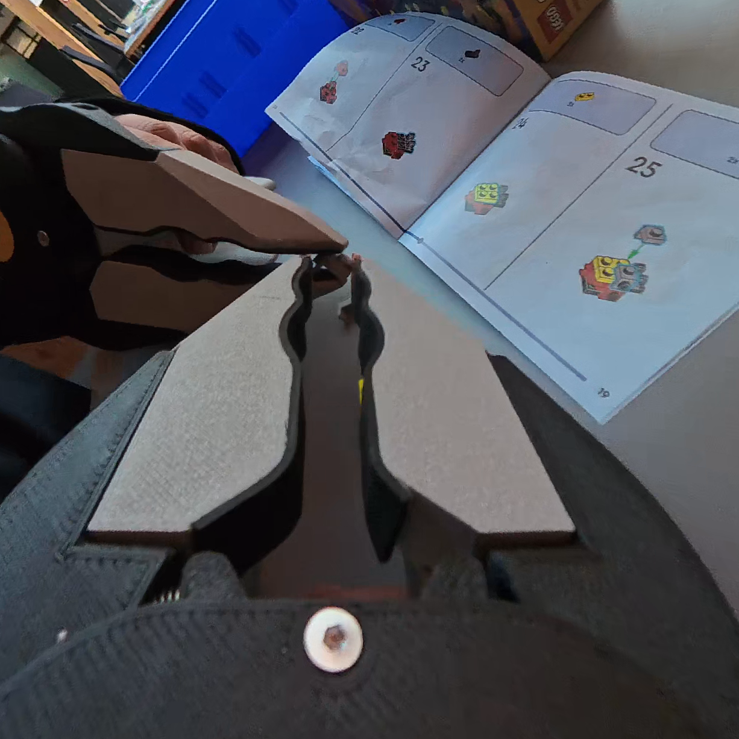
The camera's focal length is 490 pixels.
What's the camera depth reading for pixel column 664, row 364?
a. 5.2 centimeters
b. 14.5 centimeters
c. 8.7 centimeters
d. 24.2 centimeters
b
How far is pixel column 664, row 364 located from pixel column 650, row 660?
a. 7.2 centimeters
b. 15.5 centimeters
c. 10.6 centimeters
d. 22.6 centimeters
c
Can you see whether pixel column 650, row 660 or pixel column 703, row 66 is farther from the camera?
a. pixel column 703, row 66
b. pixel column 650, row 660
a
